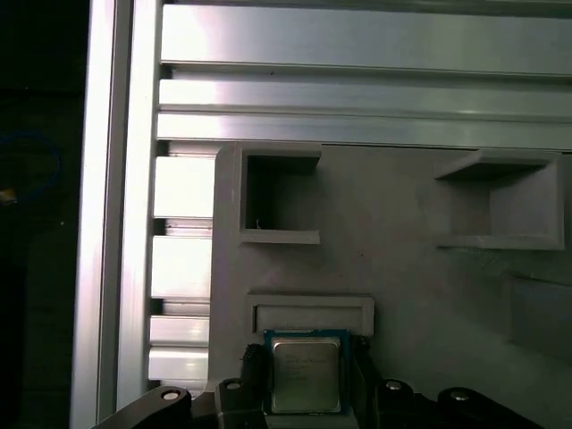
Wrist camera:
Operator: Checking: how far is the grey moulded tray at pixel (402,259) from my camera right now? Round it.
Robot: Roughly 17 centimeters from the viewpoint.
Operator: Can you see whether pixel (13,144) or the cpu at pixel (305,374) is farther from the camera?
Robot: Pixel (13,144), it's more distant.
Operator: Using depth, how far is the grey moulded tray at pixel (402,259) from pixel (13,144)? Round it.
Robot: Around 124 centimeters, point to point.
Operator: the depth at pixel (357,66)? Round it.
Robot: The camera is 18 centimeters from pixel (357,66).
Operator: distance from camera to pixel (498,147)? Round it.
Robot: I'd estimate 18 centimeters.
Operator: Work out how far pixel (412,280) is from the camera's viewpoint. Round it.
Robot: Somewhere near 17 centimeters.
